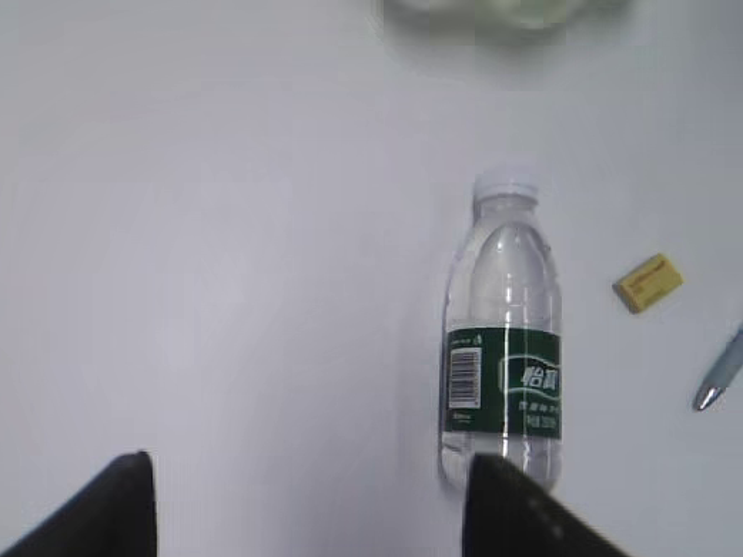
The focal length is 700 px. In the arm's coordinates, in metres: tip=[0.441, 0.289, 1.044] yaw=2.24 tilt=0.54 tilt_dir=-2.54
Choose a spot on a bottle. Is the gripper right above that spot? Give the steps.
Bottle: at (504, 344)
Where the gripper would land: (278, 465)
Error right in the picture ≈ 0.113 m
Error up in the picture ≈ 0.065 m
Picture right, in the arm's axes = (cos(yaw), sin(yaw)) = (cos(2.24), sin(2.24)) = (-0.620, 0.784)
Picture up, in the arm's axes = (-sin(yaw), cos(yaw)) = (-0.784, -0.620)
Move = error right * picture right + error up * picture up = 0.113 * (-0.620, 0.784) + 0.065 * (-0.784, -0.620) = (-0.121, 0.048) m
New position = tip + move = (0.441, 0.289) + (-0.121, 0.048) = (0.320, 0.337) m
Distance to move = sqrt((-0.121)^2 + 0.048^2) = 0.130 m
Lined up (within 0.02 m)? 0.130 >= 0.02, so no
